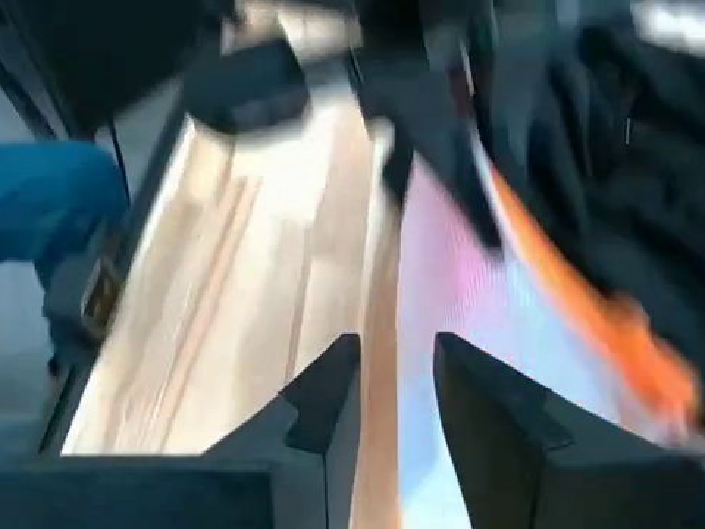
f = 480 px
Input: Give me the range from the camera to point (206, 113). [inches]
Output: Approx. 6.3 inches
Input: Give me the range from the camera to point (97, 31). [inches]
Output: Approx. 49.0 inches
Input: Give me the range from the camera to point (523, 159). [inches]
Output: Approx. 6.7 inches
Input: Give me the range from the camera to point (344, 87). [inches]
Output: Approx. 6.9 inches
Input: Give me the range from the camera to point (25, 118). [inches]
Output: Approx. 54.2 inches
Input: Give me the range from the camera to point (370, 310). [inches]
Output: Approx. 15.5 inches
